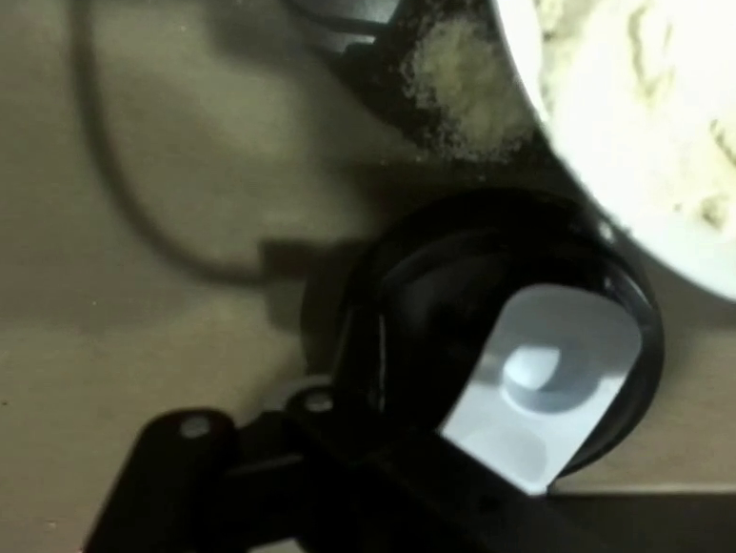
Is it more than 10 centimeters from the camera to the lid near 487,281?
yes
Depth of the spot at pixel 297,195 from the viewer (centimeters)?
Approximately 20.6 centimeters.
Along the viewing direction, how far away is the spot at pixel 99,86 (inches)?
Roughly 7.7 inches.
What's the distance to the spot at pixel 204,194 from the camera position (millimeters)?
That's 208 millimeters.
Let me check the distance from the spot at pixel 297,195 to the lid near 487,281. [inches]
The distance is about 2.4 inches.
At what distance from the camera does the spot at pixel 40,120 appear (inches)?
That's 7.9 inches.
